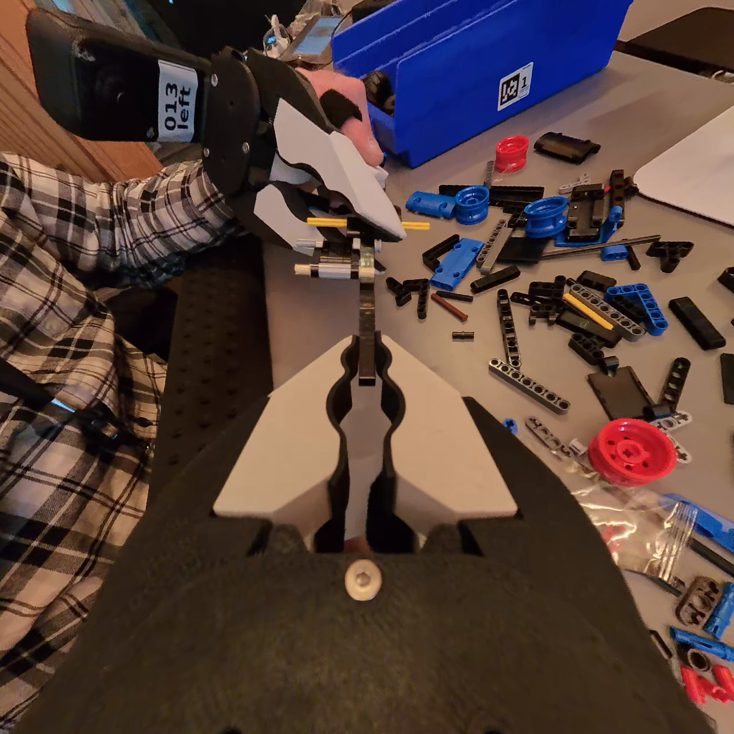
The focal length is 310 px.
Q: Find the distance between the large red wheel hub at x=632, y=452 and the blue bin at x=476, y=59. I need it in cm. Reply in plain English.
A: Measured point to point, the large red wheel hub at x=632, y=452 and the blue bin at x=476, y=59 are 38.5 cm apart.
Q: How long would a straight line from the yellow axle at x=415, y=226 to the long black beam at x=366, y=329 be? I need it in cm. Reply in plain English.
A: The segment joining the yellow axle at x=415, y=226 and the long black beam at x=366, y=329 has a length of 7.0 cm.
Q: Let me know the depth of the blue bin at x=476, y=59. I need it in cm. Reply in plain English.
A: From the viewpoint of this photo, the blue bin at x=476, y=59 is 31.0 cm away.
Q: Can you tell how far the yellow axle at x=415, y=226 is from the camera? I need it in cm. Reply in plain English.
A: Relative to the camera, the yellow axle at x=415, y=226 sits at a depth of 17.1 cm.
Q: Which one is closer to the lens, the assembly at x=341, y=258 or point x=321, y=341, in this image? Reply in plain English.
A: Of the assembly at x=341, y=258 and point x=321, y=341, the camera is closer to the assembly at x=341, y=258.
Q: What is the true 3D distance from point x=684, y=20 to the assembly at x=341, y=258? I need it in cm. Reply in plain English.
A: Taking depth into account, point x=684, y=20 and the assembly at x=341, y=258 are 58.5 cm apart.
